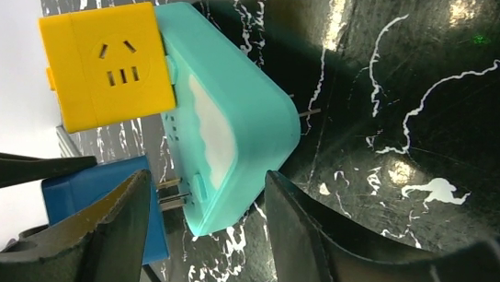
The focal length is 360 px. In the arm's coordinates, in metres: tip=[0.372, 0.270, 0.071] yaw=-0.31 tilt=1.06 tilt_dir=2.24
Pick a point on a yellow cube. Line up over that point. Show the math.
Yellow cube: at (108, 73)
Where the gripper would land: (229, 169)
Error right in the picture ~ -0.069 m
Error up in the picture ~ 0.034 m
Picture right, in the arm's axes = (cos(yaw), sin(yaw)) = (cos(-0.31), sin(-0.31)) = (0.952, -0.305)
Picture up, in the arm's axes = (-sin(yaw), cos(yaw)) = (0.305, 0.952)
Move = error right * picture right + error up * picture up = -0.069 * (0.952, -0.305) + 0.034 * (0.305, 0.952) = (-0.055, 0.053) m
Target = tip + move = (0.372, 0.270) + (-0.055, 0.053) = (0.317, 0.323) m
Distance to move = sqrt((-0.055)**2 + 0.053**2) = 0.076 m
Already lined up (within 0.02 m)? 0.076 >= 0.02, so no
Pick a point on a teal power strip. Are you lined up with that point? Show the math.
Teal power strip: at (232, 125)
Where the gripper would land: (229, 169)
Error right in the picture ~ 0.006 m
Error up in the picture ~ 0.023 m
Picture right, in the arm's axes = (cos(yaw), sin(yaw)) = (cos(-0.31), sin(-0.31)) = (0.952, -0.305)
Picture up, in the arm's axes = (-sin(yaw), cos(yaw)) = (0.305, 0.952)
Move = error right * picture right + error up * picture up = 0.006 * (0.952, -0.305) + 0.023 * (0.305, 0.952) = (0.013, 0.020) m
Target = tip + move = (0.372, 0.270) + (0.013, 0.020) = (0.385, 0.290) m
Distance to move = sqrt(0.013**2 + 0.020**2) = 0.024 m
Lined up (within 0.02 m)? 0.024 >= 0.02, so no
